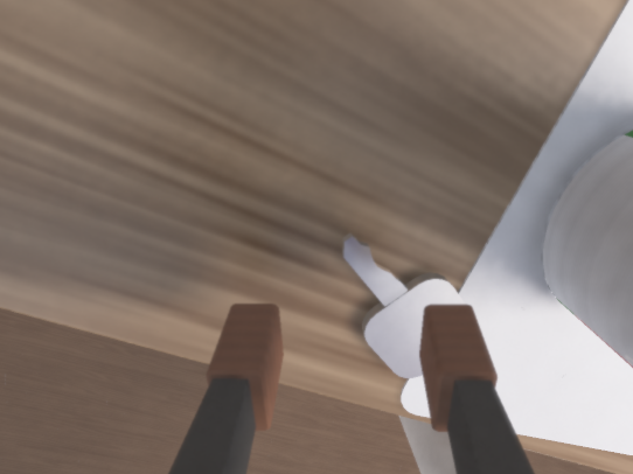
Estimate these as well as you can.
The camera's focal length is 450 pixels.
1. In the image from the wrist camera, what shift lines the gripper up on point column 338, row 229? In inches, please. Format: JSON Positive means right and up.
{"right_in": -0.1, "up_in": 0.4}
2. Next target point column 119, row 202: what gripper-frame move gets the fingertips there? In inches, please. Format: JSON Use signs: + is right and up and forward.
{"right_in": -1.8, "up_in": 0.8, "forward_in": 0.5}
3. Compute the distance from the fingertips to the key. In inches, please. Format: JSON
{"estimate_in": 0.9}
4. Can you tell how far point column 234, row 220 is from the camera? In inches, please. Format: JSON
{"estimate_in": 3.8}
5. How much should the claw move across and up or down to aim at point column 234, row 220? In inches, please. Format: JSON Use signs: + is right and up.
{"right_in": -1.0, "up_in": 0.6}
